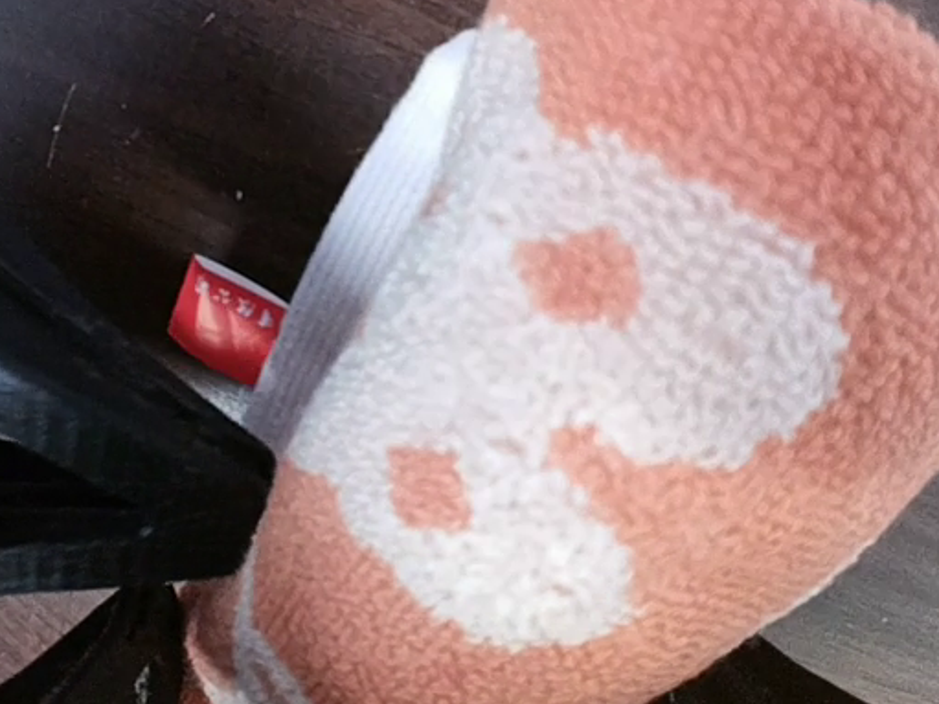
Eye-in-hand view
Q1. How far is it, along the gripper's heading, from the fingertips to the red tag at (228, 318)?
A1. 0.023m.

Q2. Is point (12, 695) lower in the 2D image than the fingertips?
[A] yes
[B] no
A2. [A] yes

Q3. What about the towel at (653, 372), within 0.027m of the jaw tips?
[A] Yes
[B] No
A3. [B] No

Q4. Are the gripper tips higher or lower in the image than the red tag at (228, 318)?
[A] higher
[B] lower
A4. [B] lower

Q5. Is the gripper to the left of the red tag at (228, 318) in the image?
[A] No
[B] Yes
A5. [A] No

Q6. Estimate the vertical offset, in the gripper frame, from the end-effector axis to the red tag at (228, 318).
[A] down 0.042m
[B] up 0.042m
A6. [B] up 0.042m

